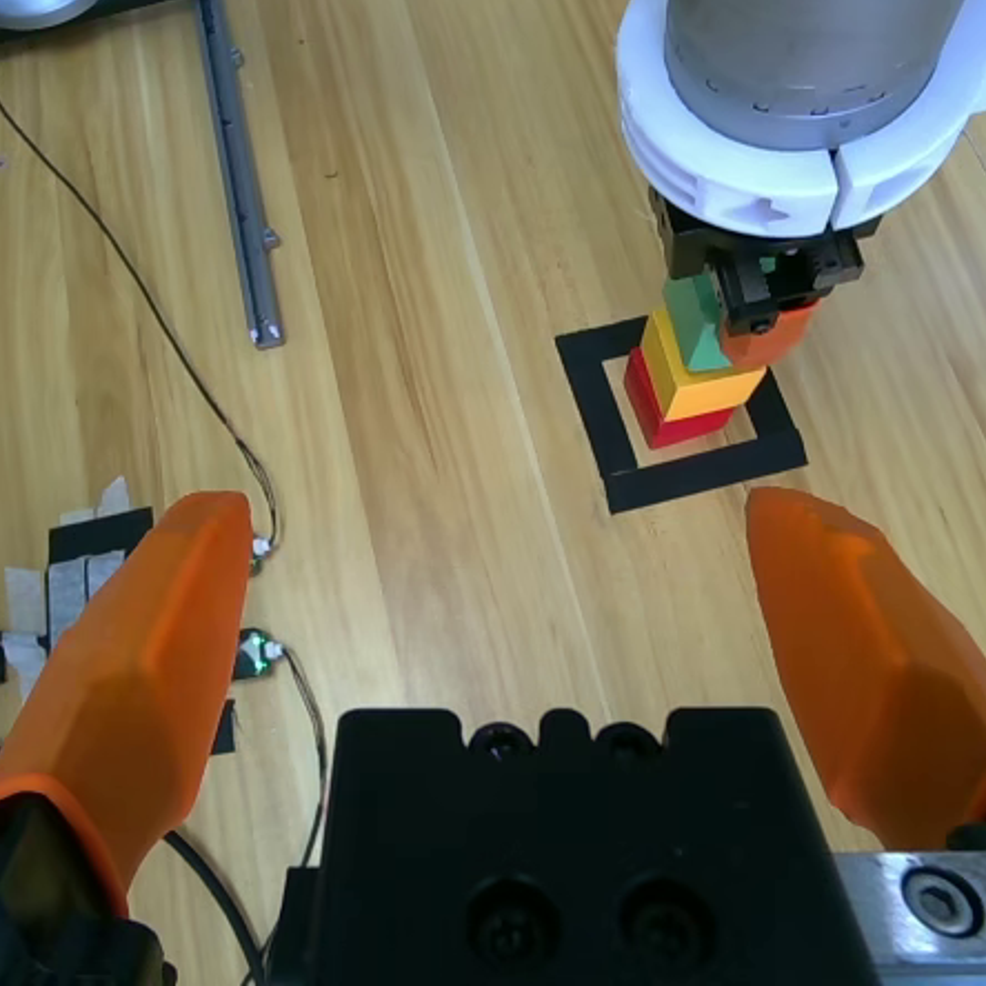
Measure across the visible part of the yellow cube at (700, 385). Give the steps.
Actual size: about 4.8 cm
Edges: (642, 352), (734, 405)
Apparent size = sqrt((734 - 642)^2 + (405 - 352)^2) = 106 px
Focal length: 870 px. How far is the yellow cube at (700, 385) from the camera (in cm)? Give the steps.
Depth = focal length * actual size / apparent size = 870 * 4.8 / 106 = 39.4 cm
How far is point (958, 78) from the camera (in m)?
0.203
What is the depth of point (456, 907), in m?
0.066
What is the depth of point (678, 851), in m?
0.070
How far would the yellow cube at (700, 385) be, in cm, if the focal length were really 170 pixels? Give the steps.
Depth = focal length * actual size / apparent size = 170 * 4.8 / 106 = 7.7 cm
